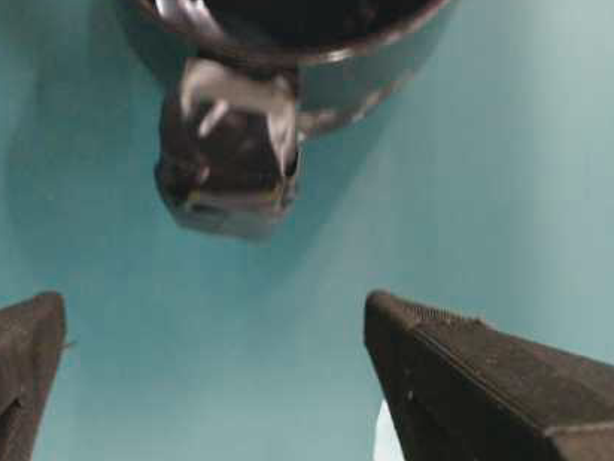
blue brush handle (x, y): not found
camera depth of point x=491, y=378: 4.6 inches
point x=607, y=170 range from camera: 8.4 inches
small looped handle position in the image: x=225, y=161
